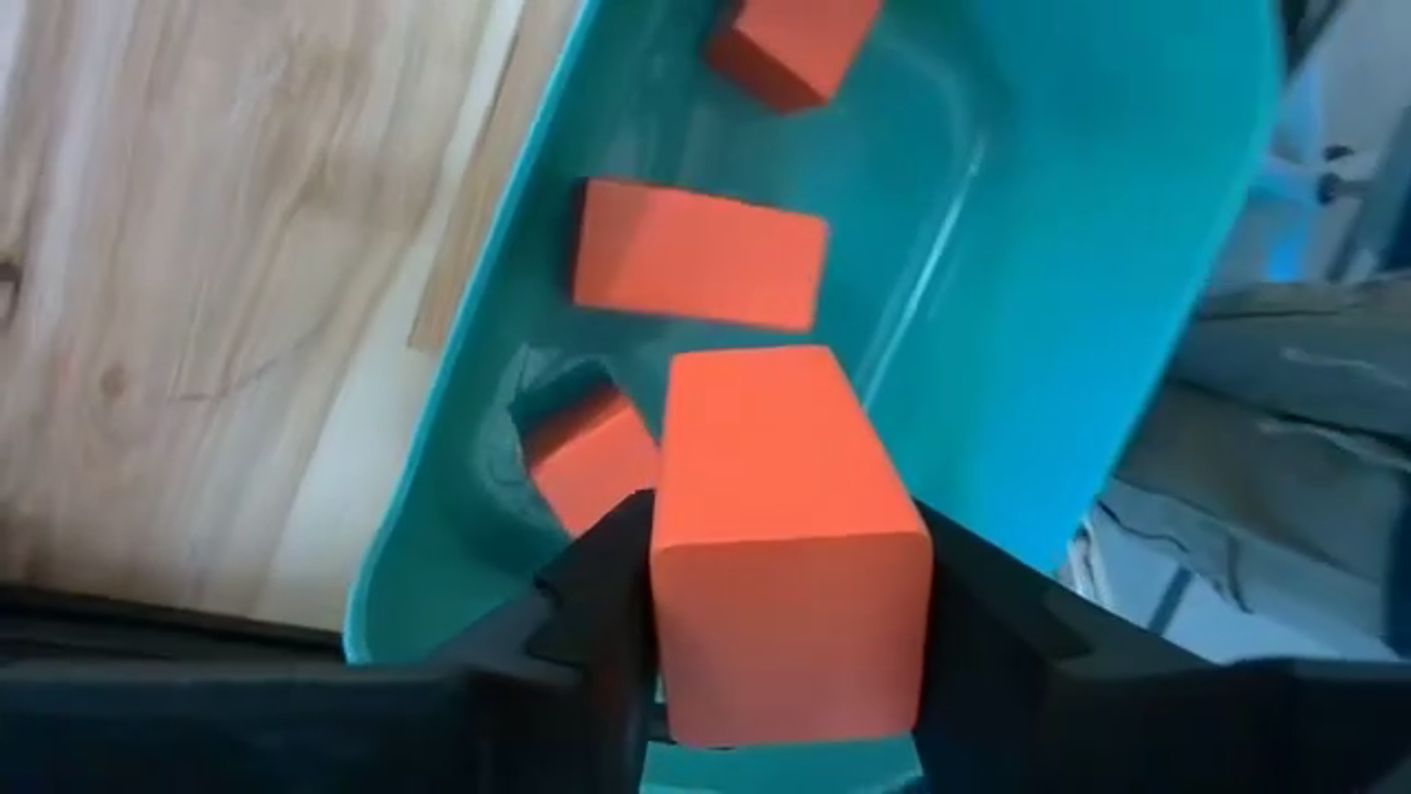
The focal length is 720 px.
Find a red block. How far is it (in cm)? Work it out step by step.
Position in the image: (785, 47)
Edge pixels: (706, 56), (854, 56)
Apparent size = 854 - 706 = 148 px
Actual size: about 3.7 cm
Distance = focal length * actual size / apparent size = 720 * 3.7 / 148 = 18.0 cm
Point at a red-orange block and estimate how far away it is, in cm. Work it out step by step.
Position in the image: (790, 541)
Edge pixels: (651, 552), (929, 538)
Apparent size = sqrt((929 - 651)^2 + (552 - 538)^2) = 278 px
Actual size: about 2.9 cm
Distance = focal length * actual size / apparent size = 720 * 2.9 / 278 = 7.5 cm
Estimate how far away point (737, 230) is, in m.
0.170
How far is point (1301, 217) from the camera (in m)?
1.203
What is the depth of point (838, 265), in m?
0.219
